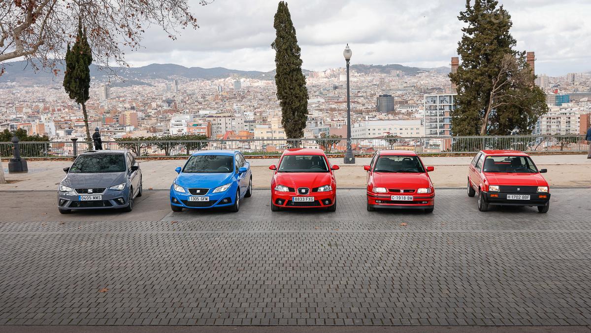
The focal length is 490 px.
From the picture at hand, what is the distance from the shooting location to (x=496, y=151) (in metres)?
13.8

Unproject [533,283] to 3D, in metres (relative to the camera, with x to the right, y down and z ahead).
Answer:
(3.40, 1.67, 7.02)

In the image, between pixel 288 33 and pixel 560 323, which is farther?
pixel 288 33

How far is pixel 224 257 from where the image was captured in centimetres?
852

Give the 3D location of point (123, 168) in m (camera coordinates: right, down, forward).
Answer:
(-4.81, 0.05, 13.72)

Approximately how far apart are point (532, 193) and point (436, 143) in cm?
1527

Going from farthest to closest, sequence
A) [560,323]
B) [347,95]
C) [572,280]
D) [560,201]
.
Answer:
[347,95]
[560,201]
[572,280]
[560,323]

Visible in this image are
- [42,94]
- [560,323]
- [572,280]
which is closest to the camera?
[560,323]

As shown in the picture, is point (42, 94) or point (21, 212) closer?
point (21, 212)

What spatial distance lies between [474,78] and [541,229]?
25.2 m

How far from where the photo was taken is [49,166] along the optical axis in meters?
24.4

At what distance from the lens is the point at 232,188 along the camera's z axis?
12.6 m

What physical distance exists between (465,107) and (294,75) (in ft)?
41.6

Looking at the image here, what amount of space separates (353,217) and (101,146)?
50.6 feet

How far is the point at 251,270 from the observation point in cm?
775

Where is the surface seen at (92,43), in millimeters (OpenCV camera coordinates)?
(-7475, -4523, 18125)

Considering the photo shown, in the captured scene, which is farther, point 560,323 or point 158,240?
point 158,240

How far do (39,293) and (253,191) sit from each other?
1012 cm

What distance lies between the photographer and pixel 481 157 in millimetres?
13828

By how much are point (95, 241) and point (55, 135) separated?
27.5m

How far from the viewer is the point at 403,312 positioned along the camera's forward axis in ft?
19.6

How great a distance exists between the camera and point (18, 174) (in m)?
21.2

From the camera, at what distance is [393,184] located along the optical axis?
1212cm
